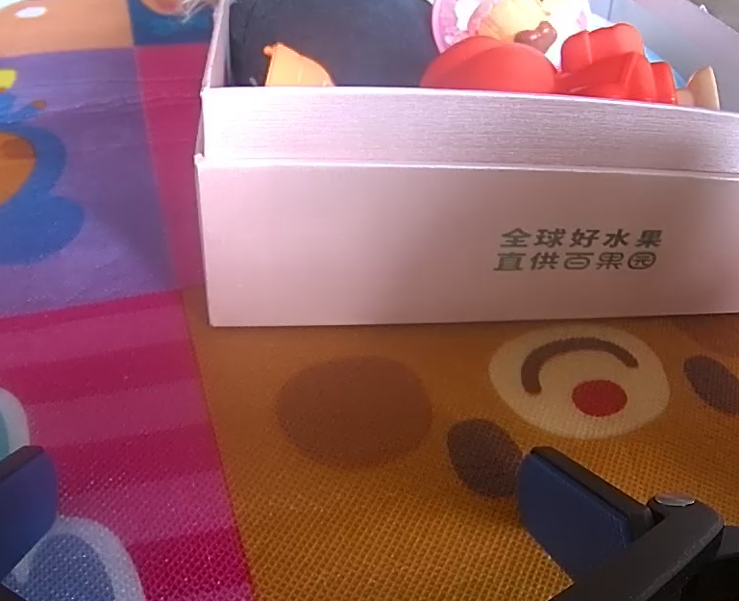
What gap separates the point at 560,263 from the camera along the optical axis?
18.9cm

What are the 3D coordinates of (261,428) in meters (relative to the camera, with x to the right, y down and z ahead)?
(-0.025, 0.030, 0.167)

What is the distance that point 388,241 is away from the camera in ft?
0.586

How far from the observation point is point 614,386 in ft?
0.606

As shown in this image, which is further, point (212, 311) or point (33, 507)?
point (212, 311)

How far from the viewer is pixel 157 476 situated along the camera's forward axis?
15.3cm

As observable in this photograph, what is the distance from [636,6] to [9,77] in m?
0.301

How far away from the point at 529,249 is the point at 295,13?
0.392ft

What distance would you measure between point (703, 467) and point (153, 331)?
0.492 feet

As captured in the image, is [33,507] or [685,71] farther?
[685,71]

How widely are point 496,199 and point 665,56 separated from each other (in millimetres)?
164

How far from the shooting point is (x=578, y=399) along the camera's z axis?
0.592 ft

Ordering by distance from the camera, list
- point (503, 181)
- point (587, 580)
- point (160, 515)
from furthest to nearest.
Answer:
point (503, 181) → point (160, 515) → point (587, 580)

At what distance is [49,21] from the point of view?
1.155ft

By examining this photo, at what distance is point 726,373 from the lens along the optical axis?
0.191 meters

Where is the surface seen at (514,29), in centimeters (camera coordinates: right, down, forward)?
(5.2, -9.2, 23.2)

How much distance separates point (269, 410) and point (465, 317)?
6.0cm

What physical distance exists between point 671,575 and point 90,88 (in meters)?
0.309

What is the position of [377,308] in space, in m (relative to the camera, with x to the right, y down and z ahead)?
(0.002, 0.002, 0.191)

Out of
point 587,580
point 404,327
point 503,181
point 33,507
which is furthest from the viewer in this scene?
point 404,327

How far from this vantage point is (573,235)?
18.4 centimetres

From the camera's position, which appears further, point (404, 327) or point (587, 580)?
point (404, 327)

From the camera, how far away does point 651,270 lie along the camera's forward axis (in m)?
0.195
